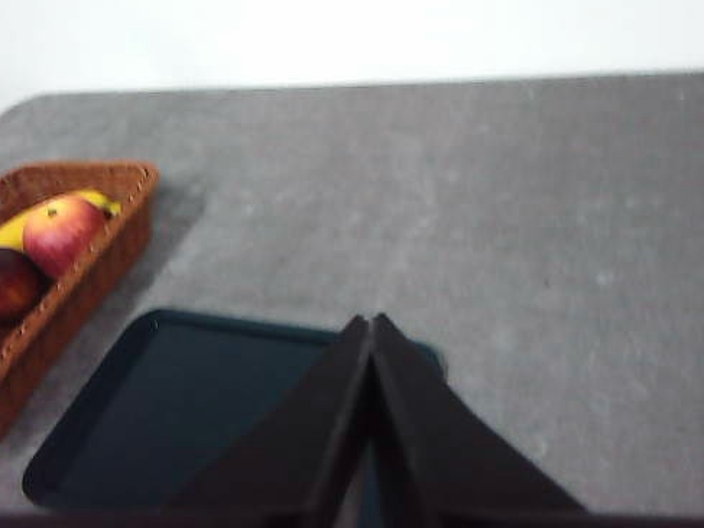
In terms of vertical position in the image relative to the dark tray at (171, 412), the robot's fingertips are further up.
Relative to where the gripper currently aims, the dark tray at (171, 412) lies 13.9cm to the left and 24.9cm down.
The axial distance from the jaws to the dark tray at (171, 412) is 26.6cm.
